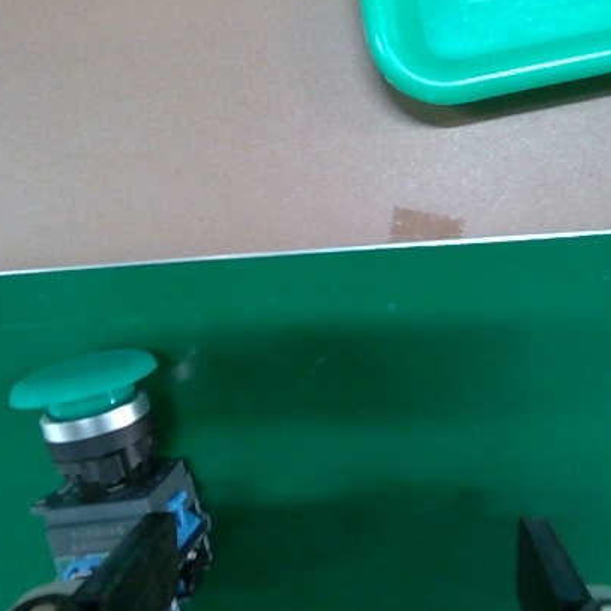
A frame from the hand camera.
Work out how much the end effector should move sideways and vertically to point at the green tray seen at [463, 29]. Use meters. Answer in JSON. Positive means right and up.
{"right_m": 0.040, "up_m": 0.167}
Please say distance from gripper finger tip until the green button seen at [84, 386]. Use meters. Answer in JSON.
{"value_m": 0.087}
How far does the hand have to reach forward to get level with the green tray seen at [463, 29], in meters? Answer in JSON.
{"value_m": 0.085}
